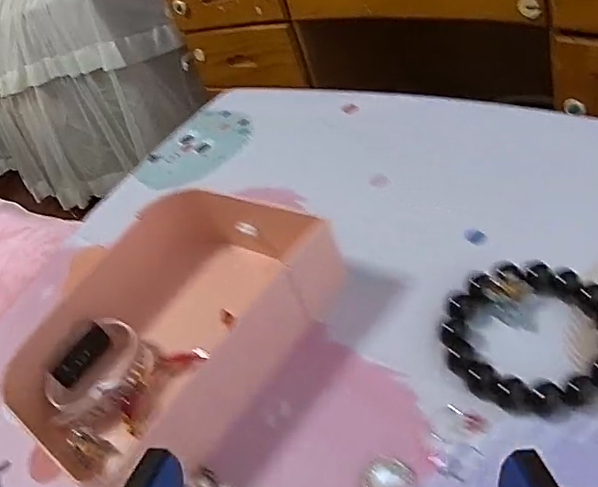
The image puts the point at (291, 190) at a depth of 40.6 centimeters.
Relative to the camera, the point at (478, 243) sits at a depth of 30.8 centimeters.
distance from the point at (518, 312) to the point at (580, 13) is roughly 62.7 centimeters
The segment joining the point at (394, 381) and the point at (291, 190) has a length of 18.6 centimeters.
